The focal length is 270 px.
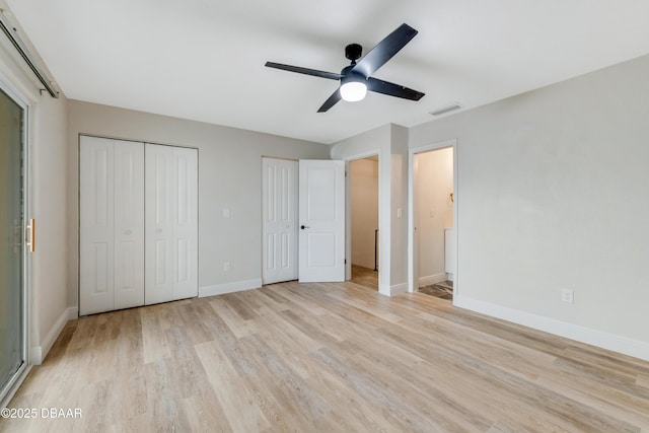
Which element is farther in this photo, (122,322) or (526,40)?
(122,322)

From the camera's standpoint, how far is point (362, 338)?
99.1 inches

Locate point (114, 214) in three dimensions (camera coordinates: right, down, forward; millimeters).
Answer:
(-2506, -24, 3191)

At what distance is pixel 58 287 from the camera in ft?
8.72

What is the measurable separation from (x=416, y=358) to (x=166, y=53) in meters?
3.14

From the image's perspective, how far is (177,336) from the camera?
2.56m

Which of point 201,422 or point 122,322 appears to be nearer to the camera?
point 201,422

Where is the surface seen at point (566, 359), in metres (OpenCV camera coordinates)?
(1.95, 1.15, 2.16)

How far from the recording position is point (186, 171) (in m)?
3.63

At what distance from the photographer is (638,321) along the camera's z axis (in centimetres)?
219

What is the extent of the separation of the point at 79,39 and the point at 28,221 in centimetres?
141

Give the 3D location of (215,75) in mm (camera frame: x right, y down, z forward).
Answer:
(-997, -1290, 2451)

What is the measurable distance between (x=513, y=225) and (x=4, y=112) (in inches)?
173

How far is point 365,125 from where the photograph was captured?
3875 mm

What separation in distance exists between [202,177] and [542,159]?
158 inches

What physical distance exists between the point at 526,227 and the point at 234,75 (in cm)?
328

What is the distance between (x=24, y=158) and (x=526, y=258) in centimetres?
455

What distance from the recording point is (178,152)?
3596 mm

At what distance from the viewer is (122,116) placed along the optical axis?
126 inches

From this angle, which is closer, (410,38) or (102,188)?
(410,38)

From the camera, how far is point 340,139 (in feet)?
15.3

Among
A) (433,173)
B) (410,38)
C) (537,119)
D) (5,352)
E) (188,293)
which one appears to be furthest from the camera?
(433,173)

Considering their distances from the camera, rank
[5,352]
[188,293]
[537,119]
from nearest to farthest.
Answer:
[5,352] < [537,119] < [188,293]
